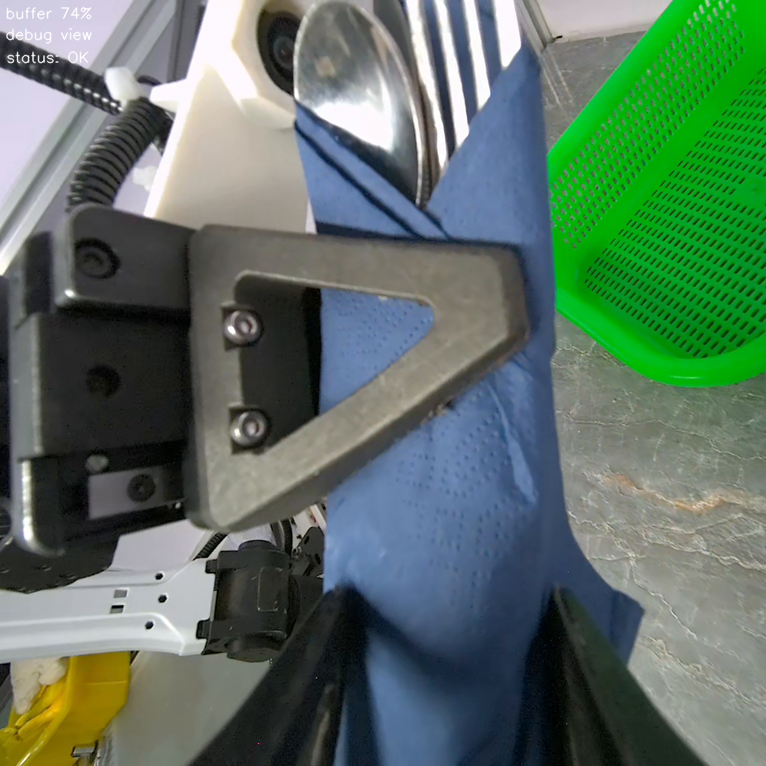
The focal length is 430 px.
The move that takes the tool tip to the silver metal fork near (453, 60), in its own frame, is 0.2 cm to the right, 9.9 cm up and 2.8 cm forward.
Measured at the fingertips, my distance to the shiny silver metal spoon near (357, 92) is 10.3 cm.
